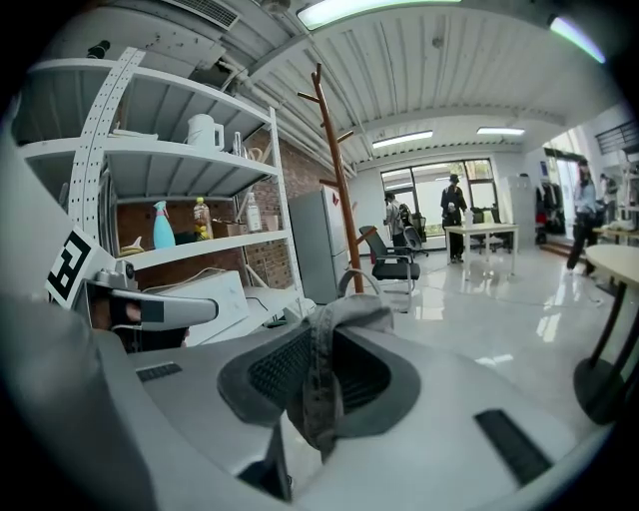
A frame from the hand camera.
Of the coat stand @ (339, 180) and the point at (403, 285), the more remote from the camera is the point at (403, 285).
Of the point at (211, 229) and the point at (316, 183), the more remote from the camera is the point at (316, 183).
Of the point at (220, 227) and the point at (274, 161), the more remote from the camera is the point at (274, 161).
